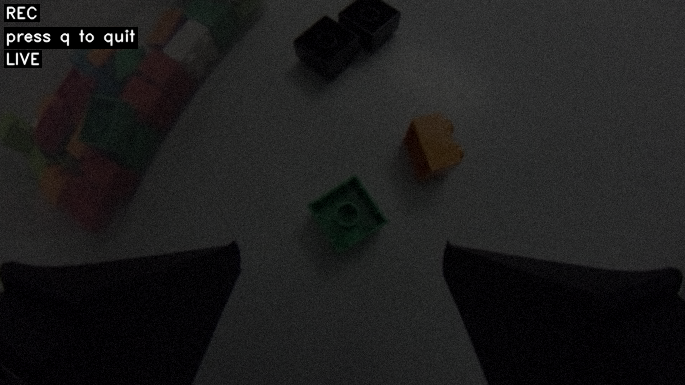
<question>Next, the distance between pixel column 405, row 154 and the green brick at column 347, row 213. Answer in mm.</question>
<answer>Around 55mm</answer>
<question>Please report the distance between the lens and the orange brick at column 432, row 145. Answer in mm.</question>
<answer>Around 167mm</answer>
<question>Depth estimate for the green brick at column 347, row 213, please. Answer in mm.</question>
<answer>Around 180mm</answer>
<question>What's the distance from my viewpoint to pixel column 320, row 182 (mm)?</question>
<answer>Around 197mm</answer>
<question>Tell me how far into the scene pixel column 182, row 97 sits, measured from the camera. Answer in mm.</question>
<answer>Around 198mm</answer>
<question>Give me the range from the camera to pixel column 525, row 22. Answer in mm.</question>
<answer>Around 220mm</answer>
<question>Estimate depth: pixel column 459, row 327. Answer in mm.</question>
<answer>Around 178mm</answer>
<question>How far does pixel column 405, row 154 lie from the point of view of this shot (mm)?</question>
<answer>Around 199mm</answer>
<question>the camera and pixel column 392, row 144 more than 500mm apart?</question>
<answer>No</answer>
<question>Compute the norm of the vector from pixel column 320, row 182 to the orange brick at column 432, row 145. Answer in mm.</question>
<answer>Around 71mm</answer>
